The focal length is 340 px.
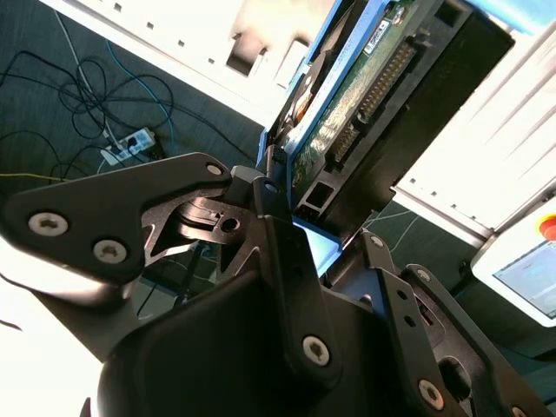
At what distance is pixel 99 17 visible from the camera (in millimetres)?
399

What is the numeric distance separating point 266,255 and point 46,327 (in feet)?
0.156

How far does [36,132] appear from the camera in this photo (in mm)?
1352

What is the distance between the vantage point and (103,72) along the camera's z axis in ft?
4.026

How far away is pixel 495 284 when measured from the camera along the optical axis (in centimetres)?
53.9

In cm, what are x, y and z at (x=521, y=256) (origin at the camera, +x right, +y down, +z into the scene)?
(36.4, 7.4, 50.6)

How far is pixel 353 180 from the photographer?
4.80 inches

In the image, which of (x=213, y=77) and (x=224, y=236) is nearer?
(x=224, y=236)

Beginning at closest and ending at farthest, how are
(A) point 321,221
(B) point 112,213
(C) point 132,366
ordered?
1. (C) point 132,366
2. (B) point 112,213
3. (A) point 321,221

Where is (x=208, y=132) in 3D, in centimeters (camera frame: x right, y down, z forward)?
(-26.3, -28.9, 133.1)

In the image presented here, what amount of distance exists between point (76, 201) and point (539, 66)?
509mm

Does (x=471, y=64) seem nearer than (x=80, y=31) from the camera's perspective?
Yes

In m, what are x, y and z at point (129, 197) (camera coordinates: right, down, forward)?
(-0.035, -0.002, 0.083)

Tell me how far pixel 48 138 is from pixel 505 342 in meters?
2.375

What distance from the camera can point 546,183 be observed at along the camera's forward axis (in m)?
0.480

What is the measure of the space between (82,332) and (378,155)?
0.317ft

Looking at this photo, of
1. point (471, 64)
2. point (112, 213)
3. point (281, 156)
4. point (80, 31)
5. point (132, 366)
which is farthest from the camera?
point (80, 31)

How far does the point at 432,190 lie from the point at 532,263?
0.635ft

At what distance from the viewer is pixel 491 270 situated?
52.5cm

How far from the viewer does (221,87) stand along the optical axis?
433mm

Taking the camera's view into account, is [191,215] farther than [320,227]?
No

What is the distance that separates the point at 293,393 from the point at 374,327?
0.037 m

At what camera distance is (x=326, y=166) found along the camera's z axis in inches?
4.79
